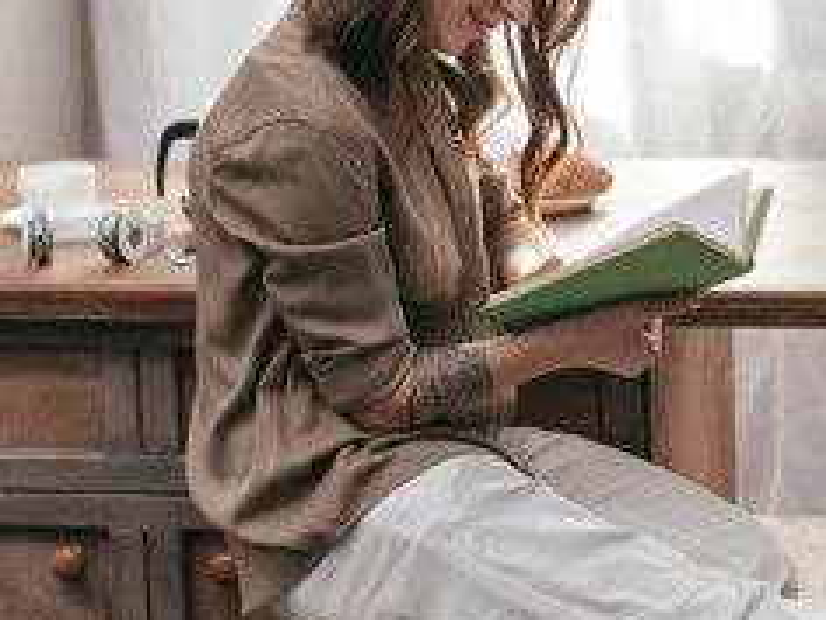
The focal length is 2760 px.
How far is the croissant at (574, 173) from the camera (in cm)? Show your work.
Opposite edges: (537, 187), (612, 177)
Physical span ≈ 8.9 cm
Span in pixels = √((612 − 537)² + (187 − 177)²) = 76 px
Distance = focal length × physical span ÷ span in pixels = 2760 × 8.9 ÷ 76 = 323.2 cm
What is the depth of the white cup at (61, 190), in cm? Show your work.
Opposite edges: (17, 188), (96, 186)
Physical span ≈ 9.0 cm
Span in pixels = √((96 − 17)² + (188 − 186)²) = 79 px
Distance = focal length × physical span ÷ span in pixels = 2760 × 9.0 ÷ 79 = 314.4 cm
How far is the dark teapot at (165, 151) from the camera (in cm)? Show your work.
Opposite edges: (179, 118), (173, 264)
Physical span ≈ 15.8 cm
Span in pixels = √((179 − 173)² + (264 − 118)²) = 146 px
Distance = focal length × physical span ÷ span in pixels = 2760 × 15.8 ÷ 146 = 298.7 cm
